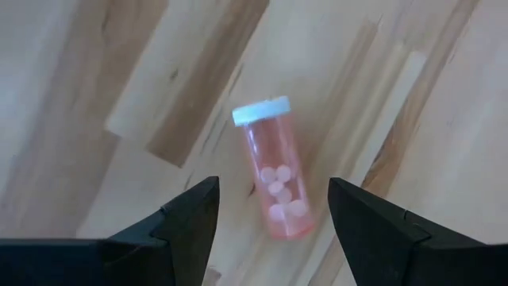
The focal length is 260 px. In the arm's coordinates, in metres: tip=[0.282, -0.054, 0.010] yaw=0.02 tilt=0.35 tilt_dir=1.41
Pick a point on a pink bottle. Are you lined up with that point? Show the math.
Pink bottle: at (275, 170)
Where the gripper would land: (272, 181)
Offset right in the image ≈ 0.001 m
Offset up in the image ≈ 0.006 m
Image right, in the arm's axes = (cos(yaw), sin(yaw)) = (cos(0.02), sin(0.02)) = (1.000, 0.020)
Image up, in the arm's axes = (-sin(yaw), cos(yaw)) = (-0.020, 1.000)
Move = offset right × image right + offset up × image up = 0.001 × (1.000, 0.020) + 0.006 × (-0.020, 1.000) = (0.001, 0.006) m
Target = tip + move = (0.282, -0.054) + (0.001, 0.006) = (0.283, -0.048) m
Distance to move = √(0.001² + 0.006²) = 0.006 m
Lined up (within 0.02 m)? 0.006 < 0.02, so yes
